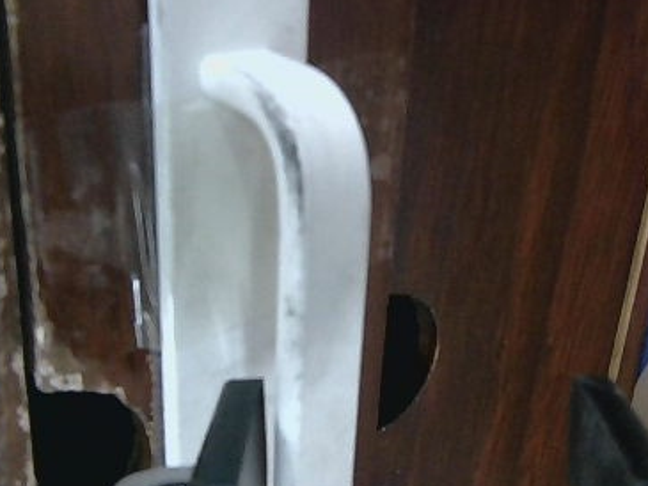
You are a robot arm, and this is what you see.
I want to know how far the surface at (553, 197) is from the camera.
Approximately 8.5 inches.
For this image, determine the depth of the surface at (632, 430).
Approximately 5.0 inches.
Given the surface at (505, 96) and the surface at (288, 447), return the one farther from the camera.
The surface at (505, 96).
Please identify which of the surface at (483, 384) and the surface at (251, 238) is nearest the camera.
The surface at (251, 238).
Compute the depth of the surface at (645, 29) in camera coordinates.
Approximately 8.3 inches.
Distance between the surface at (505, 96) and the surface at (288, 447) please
Approximately 3.8 inches.
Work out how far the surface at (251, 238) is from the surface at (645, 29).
Approximately 4.9 inches.
